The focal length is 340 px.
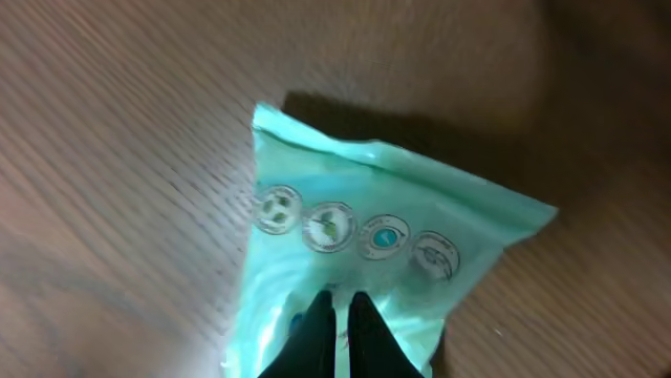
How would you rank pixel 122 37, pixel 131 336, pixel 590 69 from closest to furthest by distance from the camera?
1. pixel 590 69
2. pixel 122 37
3. pixel 131 336

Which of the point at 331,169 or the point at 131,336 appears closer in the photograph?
the point at 331,169

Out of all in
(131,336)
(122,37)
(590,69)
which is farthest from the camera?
(131,336)

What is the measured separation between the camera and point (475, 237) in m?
0.107

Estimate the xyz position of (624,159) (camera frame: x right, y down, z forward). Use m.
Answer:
(0.088, -0.009, 0.104)

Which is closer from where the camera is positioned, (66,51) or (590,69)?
(590,69)

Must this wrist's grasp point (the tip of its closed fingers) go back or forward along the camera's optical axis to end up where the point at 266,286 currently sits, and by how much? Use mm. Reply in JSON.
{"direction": "forward", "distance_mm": 22}

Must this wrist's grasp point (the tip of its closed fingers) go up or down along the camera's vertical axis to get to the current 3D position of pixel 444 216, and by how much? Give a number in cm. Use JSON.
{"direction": "up", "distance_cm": 2.5}

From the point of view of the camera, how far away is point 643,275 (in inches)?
4.36

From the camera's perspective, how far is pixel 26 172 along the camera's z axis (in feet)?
0.464

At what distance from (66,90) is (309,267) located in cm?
11.6

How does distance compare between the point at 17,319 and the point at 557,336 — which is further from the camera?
the point at 17,319

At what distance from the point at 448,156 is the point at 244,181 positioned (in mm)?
73

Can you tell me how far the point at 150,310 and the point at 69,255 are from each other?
0.043m

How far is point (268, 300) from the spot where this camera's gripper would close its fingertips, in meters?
0.032

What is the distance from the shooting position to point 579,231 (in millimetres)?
111

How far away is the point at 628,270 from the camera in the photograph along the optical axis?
11.1 cm

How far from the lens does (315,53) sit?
0.366 ft

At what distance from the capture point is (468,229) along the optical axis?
0.106 meters

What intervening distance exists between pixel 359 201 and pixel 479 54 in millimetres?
58

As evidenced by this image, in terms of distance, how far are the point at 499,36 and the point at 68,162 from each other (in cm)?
16.6

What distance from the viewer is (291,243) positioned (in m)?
0.111

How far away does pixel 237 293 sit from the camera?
13.8 centimetres

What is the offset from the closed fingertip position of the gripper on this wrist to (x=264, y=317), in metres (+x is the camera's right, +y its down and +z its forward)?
(-0.025, 0.011, 0.023)

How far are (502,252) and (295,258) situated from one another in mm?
70

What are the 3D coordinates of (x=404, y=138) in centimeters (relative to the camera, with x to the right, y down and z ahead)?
(2.2, -1.7, 11.3)

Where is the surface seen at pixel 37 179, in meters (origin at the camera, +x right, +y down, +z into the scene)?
(-0.126, -0.004, 0.141)
